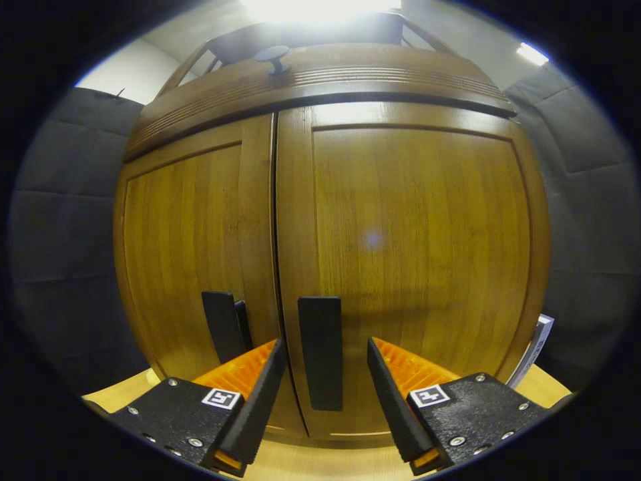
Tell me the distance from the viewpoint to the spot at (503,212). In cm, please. 13.9 cm
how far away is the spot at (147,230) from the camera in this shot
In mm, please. 200 mm
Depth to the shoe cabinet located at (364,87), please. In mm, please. 154 mm
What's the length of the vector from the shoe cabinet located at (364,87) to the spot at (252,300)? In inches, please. 9.9 in
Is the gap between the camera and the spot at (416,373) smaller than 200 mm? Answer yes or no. Yes
